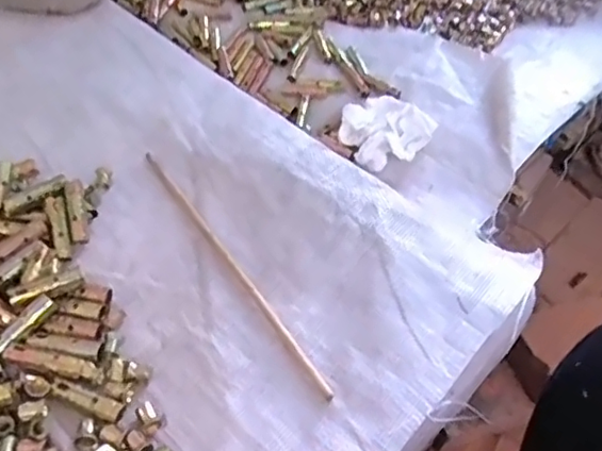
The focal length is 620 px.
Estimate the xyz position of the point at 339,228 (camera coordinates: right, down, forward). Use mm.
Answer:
(24, 2, 392)

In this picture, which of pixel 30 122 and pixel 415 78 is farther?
pixel 415 78

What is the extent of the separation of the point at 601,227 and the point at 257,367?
3.512 feet

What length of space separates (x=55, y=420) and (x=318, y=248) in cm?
17.7

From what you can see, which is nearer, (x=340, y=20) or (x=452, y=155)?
(x=452, y=155)

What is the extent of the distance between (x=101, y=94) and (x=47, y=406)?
10.12 inches

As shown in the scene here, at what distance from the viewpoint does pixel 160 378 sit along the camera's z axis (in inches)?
13.36

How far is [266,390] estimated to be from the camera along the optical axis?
1.114 feet

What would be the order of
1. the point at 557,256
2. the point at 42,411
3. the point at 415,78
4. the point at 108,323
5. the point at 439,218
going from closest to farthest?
the point at 42,411 → the point at 108,323 → the point at 439,218 → the point at 415,78 → the point at 557,256

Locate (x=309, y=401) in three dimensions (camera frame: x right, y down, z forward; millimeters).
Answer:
(5, 95, 332)

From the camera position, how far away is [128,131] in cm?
46.0

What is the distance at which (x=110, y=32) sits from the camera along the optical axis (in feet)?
1.766

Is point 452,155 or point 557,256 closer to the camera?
point 452,155

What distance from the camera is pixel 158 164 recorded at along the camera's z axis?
0.441m

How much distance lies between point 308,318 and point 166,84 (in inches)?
9.54

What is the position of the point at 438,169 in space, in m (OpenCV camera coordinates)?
(0.107, -0.043, 0.480)

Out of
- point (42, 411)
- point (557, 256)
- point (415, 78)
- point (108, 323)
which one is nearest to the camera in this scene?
point (42, 411)

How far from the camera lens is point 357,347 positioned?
0.348 meters

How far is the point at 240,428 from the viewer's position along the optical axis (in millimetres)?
325

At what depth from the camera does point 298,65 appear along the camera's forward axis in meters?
0.533

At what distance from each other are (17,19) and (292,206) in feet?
1.060

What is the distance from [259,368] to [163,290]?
78 millimetres

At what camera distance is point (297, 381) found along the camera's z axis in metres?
0.341
